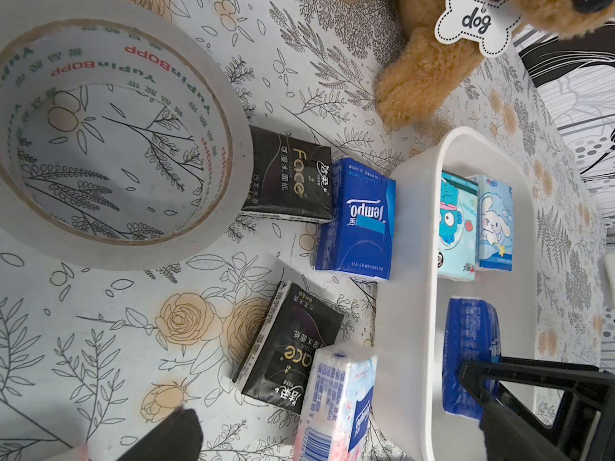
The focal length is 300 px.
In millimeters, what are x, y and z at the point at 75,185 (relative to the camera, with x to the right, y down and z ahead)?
(-107, -19, 154)

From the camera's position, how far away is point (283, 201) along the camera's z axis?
18.3cm

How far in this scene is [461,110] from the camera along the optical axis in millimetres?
348

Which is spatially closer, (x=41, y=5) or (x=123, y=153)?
(x=41, y=5)

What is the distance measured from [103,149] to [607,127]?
72.3cm

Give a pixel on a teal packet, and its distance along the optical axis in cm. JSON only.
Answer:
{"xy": [457, 228], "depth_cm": 21.4}

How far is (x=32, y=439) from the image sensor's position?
13.7cm

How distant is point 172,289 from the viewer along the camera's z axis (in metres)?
0.17

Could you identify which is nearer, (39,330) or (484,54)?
(39,330)

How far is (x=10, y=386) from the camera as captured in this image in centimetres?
13.5

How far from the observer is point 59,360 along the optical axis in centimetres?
14.4

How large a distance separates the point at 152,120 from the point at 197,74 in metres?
0.05

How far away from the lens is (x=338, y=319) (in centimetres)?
20.1

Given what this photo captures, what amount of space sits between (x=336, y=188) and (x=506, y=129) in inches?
13.41

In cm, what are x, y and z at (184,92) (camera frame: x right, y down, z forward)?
(-5.9, -6.3, 16.0)

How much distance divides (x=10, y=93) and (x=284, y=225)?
0.13 metres

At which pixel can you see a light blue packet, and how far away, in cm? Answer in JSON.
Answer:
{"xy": [494, 223], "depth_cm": 24.1}

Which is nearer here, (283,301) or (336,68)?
(283,301)

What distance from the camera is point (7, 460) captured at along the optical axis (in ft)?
0.43
